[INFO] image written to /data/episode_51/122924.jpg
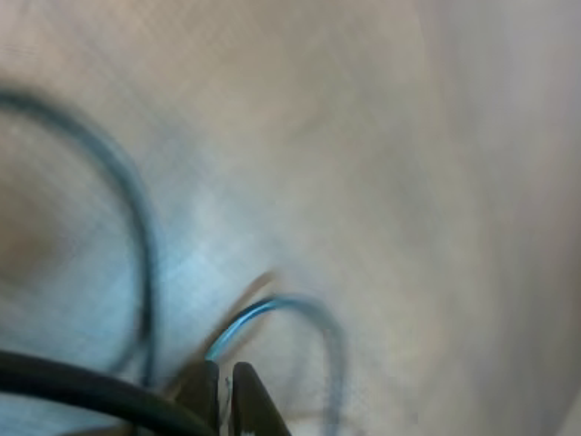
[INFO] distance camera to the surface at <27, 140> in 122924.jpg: 83 mm.
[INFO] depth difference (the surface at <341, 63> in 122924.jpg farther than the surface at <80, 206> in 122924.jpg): 44 mm.
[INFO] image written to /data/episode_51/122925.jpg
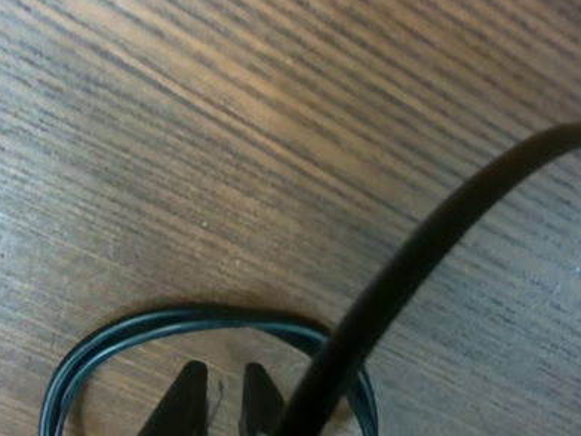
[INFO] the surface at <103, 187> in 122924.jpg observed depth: 97 mm.
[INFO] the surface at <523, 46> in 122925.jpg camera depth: 95 mm.
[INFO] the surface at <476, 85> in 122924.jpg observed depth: 199 mm.
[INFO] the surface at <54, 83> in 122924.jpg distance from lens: 84 mm.
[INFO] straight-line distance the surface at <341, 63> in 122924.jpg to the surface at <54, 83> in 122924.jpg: 81 mm.
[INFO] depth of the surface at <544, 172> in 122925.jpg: 104 mm.
